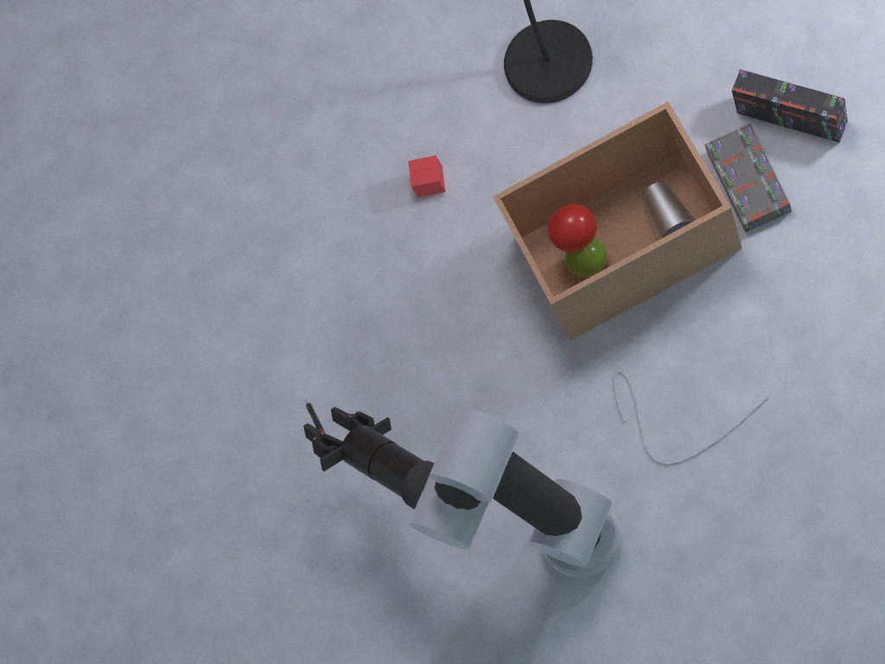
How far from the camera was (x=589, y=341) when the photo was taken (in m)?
3.35

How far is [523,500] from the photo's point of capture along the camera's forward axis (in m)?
3.02

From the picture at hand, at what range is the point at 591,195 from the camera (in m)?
3.41

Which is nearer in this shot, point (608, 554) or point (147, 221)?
point (608, 554)

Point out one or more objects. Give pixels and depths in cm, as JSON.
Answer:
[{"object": "box", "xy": [748, 177], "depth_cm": 334.6}]

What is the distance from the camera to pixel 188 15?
3704 mm

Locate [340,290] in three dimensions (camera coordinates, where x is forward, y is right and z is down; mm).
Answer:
(3476, -163, -67)

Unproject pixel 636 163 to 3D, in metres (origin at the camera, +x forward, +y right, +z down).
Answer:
(3.384, 0.302, -0.262)

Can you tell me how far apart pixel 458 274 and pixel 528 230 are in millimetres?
131

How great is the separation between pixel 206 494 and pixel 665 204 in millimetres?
848

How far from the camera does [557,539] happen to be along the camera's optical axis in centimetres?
311.8

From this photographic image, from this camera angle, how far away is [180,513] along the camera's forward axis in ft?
11.21

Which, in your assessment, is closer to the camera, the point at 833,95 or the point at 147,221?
the point at 833,95

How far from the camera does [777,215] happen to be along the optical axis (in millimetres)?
3340

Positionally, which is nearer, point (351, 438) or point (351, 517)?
point (351, 438)

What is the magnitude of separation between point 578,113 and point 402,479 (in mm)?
751

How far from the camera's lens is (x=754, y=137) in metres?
3.37

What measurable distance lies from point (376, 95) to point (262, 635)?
0.90 metres
